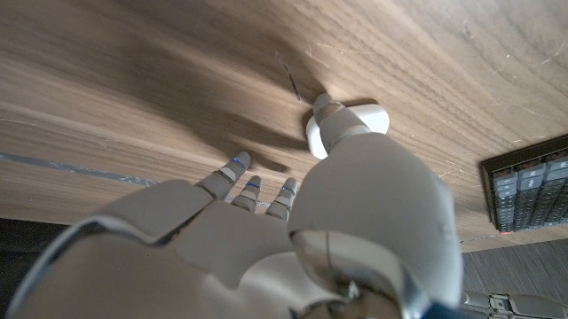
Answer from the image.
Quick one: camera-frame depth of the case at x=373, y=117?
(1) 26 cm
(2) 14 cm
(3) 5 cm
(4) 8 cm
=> (2)
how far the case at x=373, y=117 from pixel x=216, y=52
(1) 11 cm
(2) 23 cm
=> (1)
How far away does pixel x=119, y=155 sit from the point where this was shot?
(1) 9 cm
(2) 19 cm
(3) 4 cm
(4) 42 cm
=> (2)
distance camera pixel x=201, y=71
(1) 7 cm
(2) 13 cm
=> (2)
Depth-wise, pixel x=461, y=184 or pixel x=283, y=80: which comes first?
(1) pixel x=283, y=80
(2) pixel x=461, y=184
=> (1)
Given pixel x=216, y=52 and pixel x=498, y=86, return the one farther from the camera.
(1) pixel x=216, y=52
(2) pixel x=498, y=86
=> (2)
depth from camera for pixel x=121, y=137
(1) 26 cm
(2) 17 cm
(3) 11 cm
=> (2)
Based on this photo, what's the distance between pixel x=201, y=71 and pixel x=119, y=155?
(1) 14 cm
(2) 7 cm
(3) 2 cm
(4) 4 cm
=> (1)
